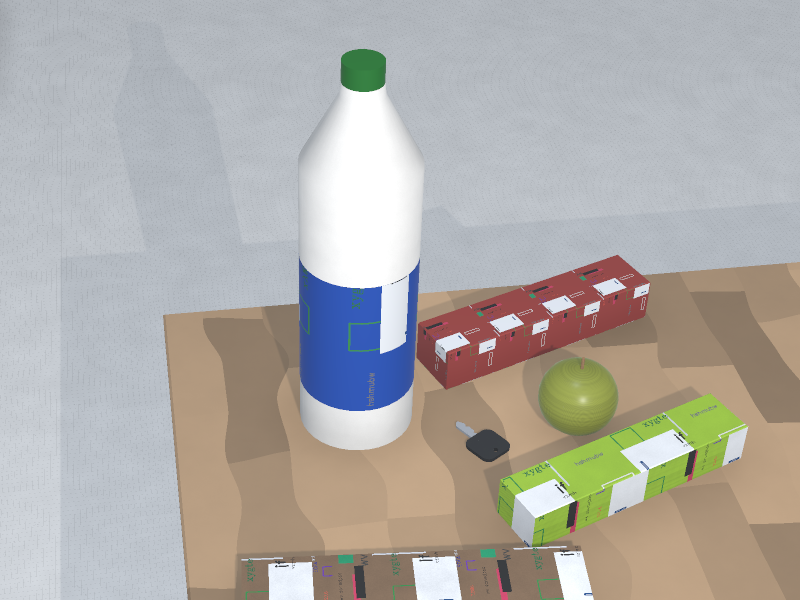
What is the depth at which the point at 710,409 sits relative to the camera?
1.132 meters

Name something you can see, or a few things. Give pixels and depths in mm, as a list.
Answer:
- bottle (359, 263): 1025 mm
- box (620, 470): 1075 mm

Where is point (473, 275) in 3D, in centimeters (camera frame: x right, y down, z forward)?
(12.3, -4.1, 248.0)

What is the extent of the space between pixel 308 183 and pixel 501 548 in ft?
0.943

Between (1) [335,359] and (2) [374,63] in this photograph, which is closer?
(2) [374,63]

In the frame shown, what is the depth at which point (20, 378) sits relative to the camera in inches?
87.91

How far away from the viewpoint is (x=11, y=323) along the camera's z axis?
233.7cm

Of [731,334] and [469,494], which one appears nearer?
[469,494]

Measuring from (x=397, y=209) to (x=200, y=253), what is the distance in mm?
1533

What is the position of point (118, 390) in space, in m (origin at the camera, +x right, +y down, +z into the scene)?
(-0.422, 0.136, 2.219)

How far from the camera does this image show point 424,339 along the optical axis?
1198mm

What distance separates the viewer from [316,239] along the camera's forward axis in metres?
1.027

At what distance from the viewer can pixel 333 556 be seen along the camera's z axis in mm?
1025

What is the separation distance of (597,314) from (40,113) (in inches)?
73.32

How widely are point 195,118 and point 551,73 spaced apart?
74.0 cm

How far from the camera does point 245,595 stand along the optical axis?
3.262 ft

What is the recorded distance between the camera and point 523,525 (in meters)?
1.054

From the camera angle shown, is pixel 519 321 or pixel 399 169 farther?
pixel 519 321
